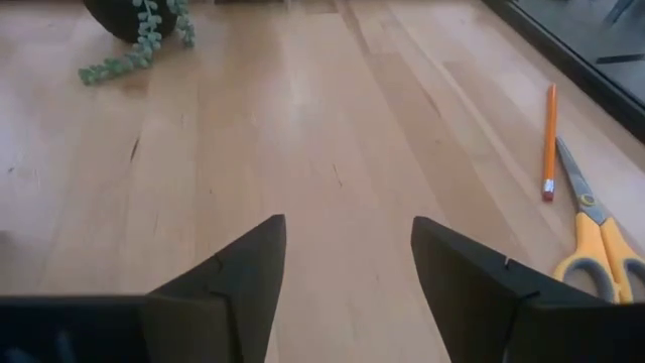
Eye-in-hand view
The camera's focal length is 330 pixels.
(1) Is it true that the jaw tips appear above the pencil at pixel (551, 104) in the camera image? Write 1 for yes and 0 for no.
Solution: 0
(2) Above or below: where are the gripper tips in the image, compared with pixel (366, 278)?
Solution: above
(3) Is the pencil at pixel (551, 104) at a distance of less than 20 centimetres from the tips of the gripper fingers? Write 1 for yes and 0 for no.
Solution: 0
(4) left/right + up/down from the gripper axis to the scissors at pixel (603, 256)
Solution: right 18.9 centimetres; down 7.6 centimetres
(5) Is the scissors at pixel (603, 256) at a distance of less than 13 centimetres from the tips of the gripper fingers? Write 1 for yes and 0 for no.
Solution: 0
